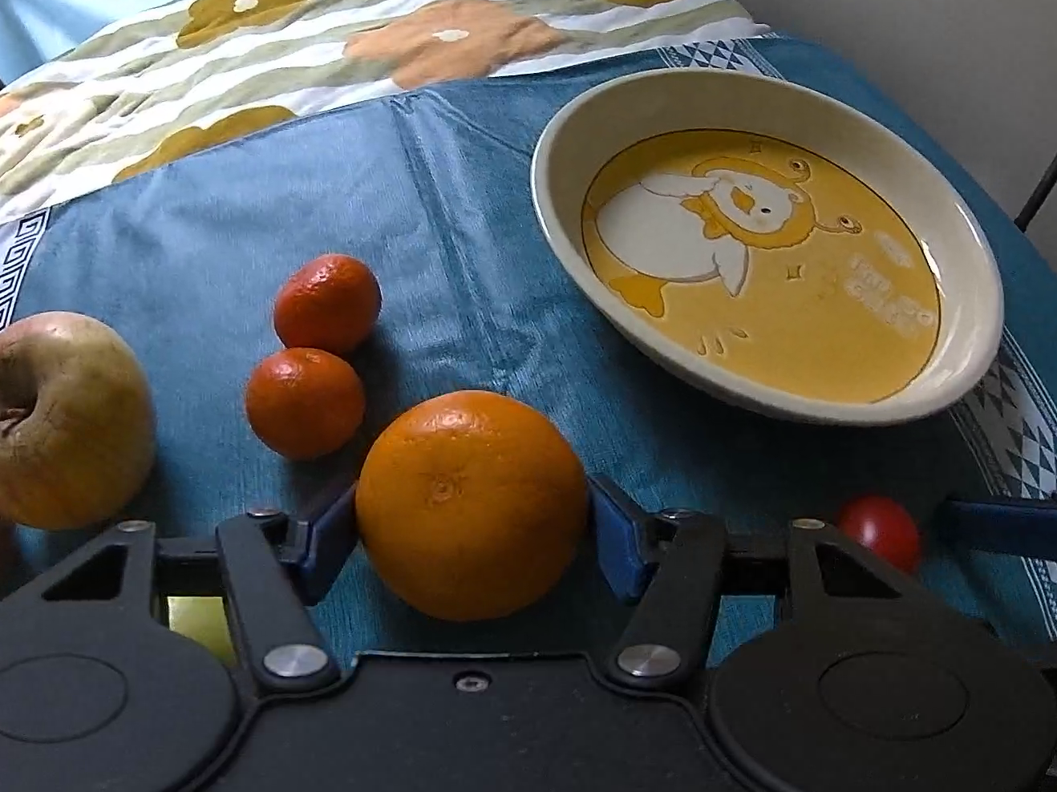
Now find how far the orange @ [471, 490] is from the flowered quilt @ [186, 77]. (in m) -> The real-world distance between the flowered quilt @ [186, 77] and the orange @ [471, 490] is approximately 0.92 metres.
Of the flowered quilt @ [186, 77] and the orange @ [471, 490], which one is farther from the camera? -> Between the orange @ [471, 490] and the flowered quilt @ [186, 77], the more distant from the lens is the flowered quilt.
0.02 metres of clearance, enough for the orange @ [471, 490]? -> No
